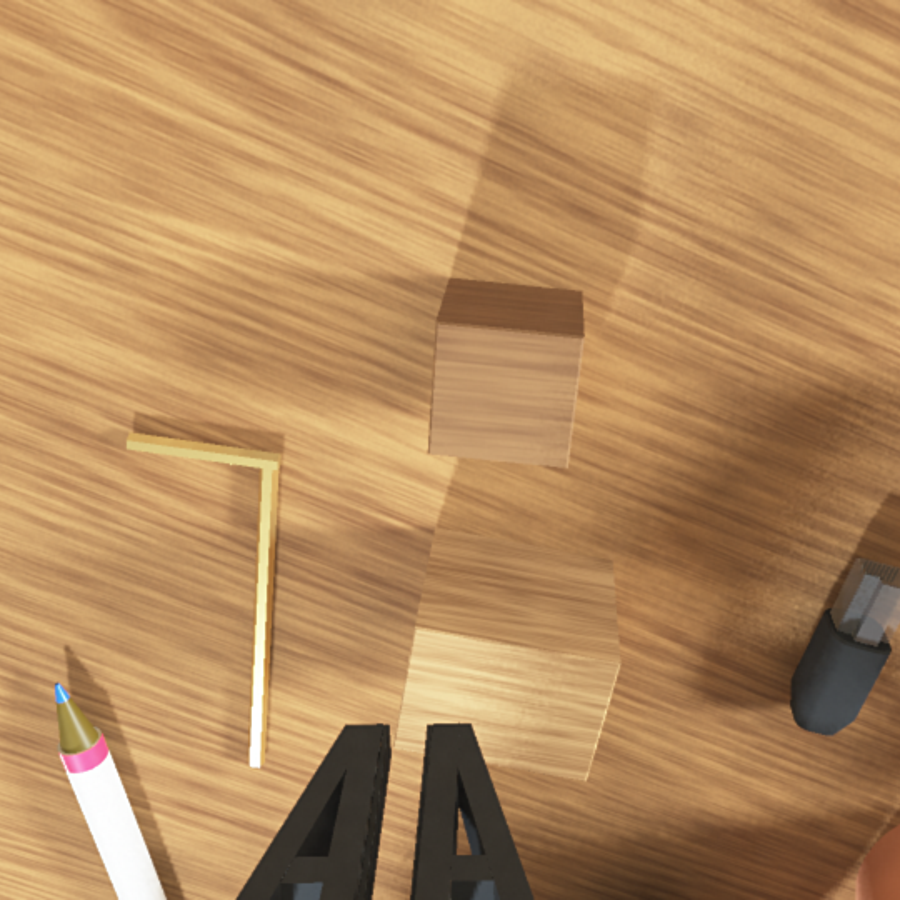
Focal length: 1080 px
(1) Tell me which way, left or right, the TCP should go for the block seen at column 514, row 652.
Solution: right
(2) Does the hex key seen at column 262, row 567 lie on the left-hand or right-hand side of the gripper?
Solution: left
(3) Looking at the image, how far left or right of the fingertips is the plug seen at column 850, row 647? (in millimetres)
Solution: right: 80mm
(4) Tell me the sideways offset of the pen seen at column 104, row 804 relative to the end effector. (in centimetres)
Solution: left: 8.6cm
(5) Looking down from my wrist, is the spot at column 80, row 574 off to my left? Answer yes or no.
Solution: yes
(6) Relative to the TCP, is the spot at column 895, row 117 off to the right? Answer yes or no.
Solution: yes
